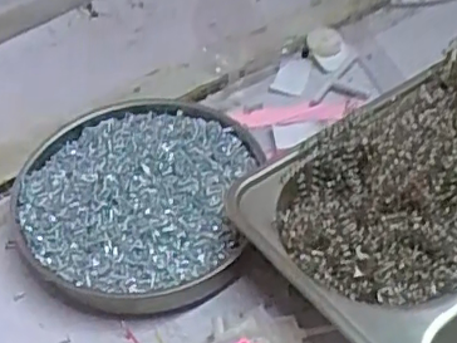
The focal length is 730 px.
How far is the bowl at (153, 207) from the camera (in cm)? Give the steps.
Edges: (23, 166), (262, 164)
Physical span ~ 12.8 cm
Apparent span = sqrt((262 - 23)**2 + (166 - 164)**2) = 239 px
Depth = focal length * physical span / apparent span = 730 * 12.8 / 239 = 39.1 cm
